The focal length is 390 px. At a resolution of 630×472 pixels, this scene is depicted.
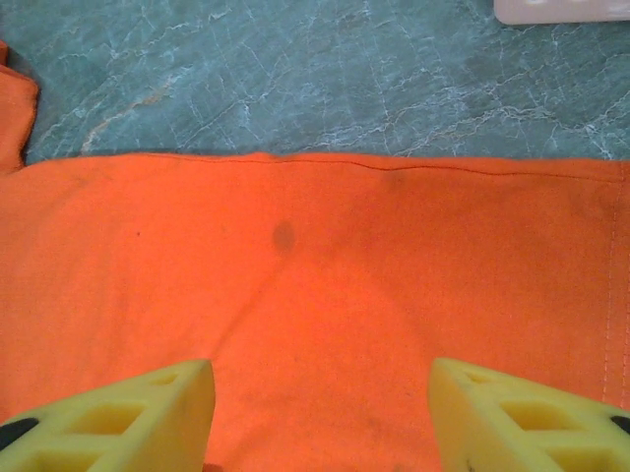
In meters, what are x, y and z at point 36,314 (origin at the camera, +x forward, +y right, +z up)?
(0.258, -0.191, -0.055)

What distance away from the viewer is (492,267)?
163 mm

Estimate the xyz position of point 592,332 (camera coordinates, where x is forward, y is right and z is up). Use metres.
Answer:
(0.148, 0.106, -0.039)

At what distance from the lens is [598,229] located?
151 mm

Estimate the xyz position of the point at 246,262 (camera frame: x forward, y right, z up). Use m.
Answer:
(0.206, -0.039, -0.016)

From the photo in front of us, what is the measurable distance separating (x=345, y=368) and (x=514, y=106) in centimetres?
14.2

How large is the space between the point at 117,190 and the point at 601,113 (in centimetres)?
26.4

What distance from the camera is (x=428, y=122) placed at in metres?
0.183

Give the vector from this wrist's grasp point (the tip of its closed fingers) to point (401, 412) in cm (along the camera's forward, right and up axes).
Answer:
(7.5, 3.6, -4.4)

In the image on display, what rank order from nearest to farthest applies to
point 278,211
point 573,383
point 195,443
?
1. point 195,443
2. point 573,383
3. point 278,211

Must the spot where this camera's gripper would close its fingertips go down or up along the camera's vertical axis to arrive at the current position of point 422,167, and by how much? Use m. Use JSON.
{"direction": "up", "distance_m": 0.066}

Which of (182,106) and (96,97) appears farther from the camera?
(96,97)

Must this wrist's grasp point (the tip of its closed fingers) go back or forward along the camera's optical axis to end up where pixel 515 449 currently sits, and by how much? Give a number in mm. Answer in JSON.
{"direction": "back", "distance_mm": 38}

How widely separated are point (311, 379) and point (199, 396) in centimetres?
10.9

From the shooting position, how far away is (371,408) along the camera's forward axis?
0.173 meters

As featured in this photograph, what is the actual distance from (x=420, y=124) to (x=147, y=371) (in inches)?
7.86

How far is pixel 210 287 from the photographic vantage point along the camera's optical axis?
0.212 metres

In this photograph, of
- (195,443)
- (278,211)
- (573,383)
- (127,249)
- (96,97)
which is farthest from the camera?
(96,97)

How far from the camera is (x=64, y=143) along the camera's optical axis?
273 millimetres

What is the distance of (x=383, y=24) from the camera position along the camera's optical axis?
199 mm

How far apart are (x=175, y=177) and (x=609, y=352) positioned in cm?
23.0

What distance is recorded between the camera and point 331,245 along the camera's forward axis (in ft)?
0.627

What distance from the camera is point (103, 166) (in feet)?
0.834

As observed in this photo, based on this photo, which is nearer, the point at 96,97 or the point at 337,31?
the point at 337,31

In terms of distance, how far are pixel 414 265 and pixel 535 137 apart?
0.249 ft

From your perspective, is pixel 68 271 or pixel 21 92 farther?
pixel 21 92

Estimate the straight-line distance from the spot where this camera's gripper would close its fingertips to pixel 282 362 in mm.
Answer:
104
